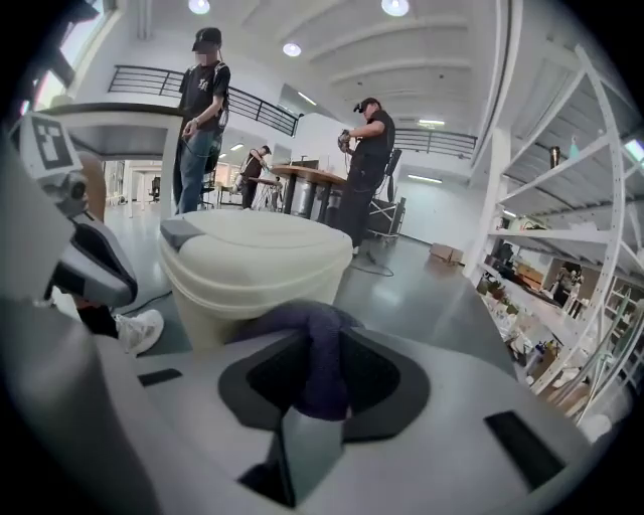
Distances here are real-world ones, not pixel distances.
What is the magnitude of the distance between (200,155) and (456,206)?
20.217ft

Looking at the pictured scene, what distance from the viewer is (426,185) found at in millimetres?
4448

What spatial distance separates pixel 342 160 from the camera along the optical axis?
366.3 cm

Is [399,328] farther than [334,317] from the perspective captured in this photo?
Yes

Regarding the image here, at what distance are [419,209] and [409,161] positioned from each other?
1717mm

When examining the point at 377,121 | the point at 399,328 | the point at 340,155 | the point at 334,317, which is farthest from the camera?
the point at 340,155

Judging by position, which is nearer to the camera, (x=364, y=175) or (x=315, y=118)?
(x=364, y=175)

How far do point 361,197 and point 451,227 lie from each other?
15.866 ft

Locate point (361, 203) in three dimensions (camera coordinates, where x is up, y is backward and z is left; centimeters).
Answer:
(43.0, -128.8, -34.0)

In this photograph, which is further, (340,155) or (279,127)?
(279,127)

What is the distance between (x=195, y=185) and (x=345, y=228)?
1.349 m

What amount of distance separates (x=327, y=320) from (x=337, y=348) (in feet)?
0.069

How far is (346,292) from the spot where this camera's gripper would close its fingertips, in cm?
81.5

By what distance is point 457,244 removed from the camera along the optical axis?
4.034 meters

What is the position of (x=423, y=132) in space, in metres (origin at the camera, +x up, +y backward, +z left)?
(3.781, -3.507, -3.139)

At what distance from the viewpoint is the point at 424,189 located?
452.0 cm

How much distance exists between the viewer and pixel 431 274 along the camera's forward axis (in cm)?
155.4

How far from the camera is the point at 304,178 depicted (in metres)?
1.639

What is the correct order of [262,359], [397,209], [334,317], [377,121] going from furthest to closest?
[397,209] → [377,121] → [334,317] → [262,359]

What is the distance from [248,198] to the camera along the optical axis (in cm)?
335.1

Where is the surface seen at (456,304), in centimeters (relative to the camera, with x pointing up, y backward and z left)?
(-40.9, -93.0, -104.2)

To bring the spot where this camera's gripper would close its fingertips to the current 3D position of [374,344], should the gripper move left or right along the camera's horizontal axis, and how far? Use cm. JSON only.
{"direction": "right", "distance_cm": 3.5}

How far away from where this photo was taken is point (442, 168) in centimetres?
331.9

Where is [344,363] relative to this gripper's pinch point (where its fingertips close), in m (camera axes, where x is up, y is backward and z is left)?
(-0.022, 0.018, -0.021)

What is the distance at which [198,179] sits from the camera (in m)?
0.970

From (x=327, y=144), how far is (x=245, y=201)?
9.275 ft

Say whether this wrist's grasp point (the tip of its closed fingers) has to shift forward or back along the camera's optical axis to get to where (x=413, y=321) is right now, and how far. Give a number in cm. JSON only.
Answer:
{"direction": "forward", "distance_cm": 58.8}
